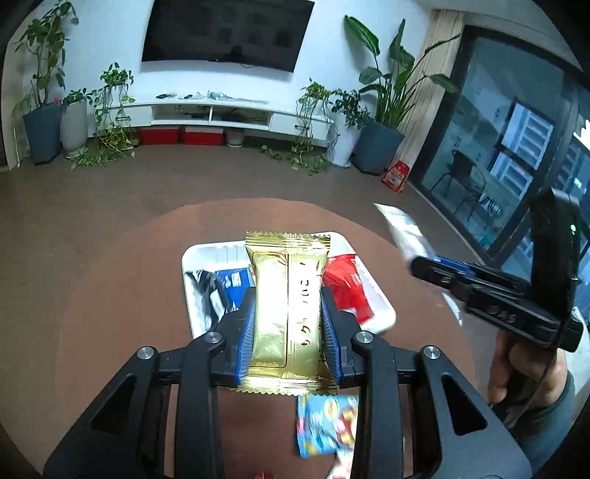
<question>Would you say the point at 268,129 or the point at 226,213 is farther from the camera?</question>
<answer>the point at 268,129</answer>
<question>Distance from camera to the blue pack seen at 234,278: does it exceed 0.66 m?</question>
<answer>no</answer>
<question>Range to the gold pack seen at 286,291?</question>
<answer>0.113 m</answer>
<question>Less than 0.73 m between the lens and the white tray seen at 192,258?</question>
<answer>yes</answer>
<question>The point at 163,195 — depth?</question>
<answer>1.207 m</answer>
<question>Which is at a greater distance from the camera, the panda pack seen at 326,420 or the red pack seen at 341,284?</question>
<answer>the red pack</answer>
<question>Camera distance of the tabletop seen at 122,280?</question>
<answer>0.282 m</answer>
<question>Guess how far the point at 125,151 is from the lens.</question>
<answer>1.399 m</answer>
